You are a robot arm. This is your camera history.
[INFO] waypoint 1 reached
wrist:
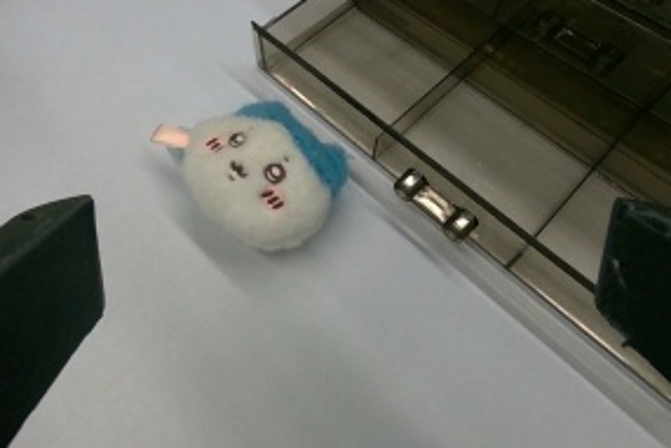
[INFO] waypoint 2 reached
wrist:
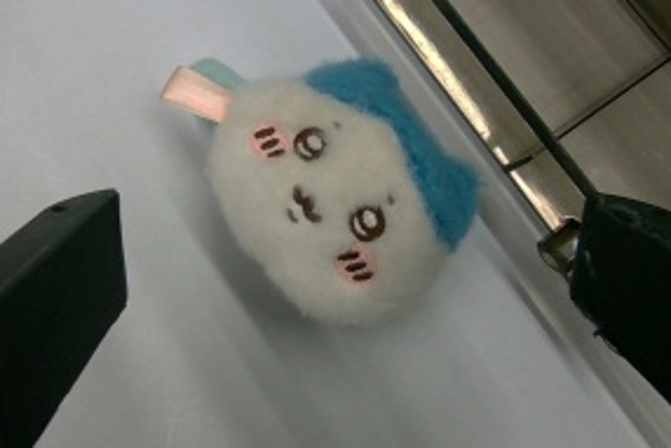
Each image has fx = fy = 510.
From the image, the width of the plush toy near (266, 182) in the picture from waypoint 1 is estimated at six centimetres.
